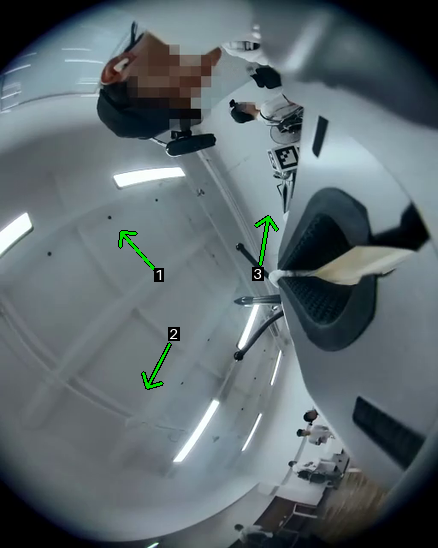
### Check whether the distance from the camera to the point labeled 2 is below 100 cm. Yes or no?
No

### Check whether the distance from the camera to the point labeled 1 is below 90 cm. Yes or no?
No

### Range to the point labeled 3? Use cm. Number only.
287

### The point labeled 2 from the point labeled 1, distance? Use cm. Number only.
276

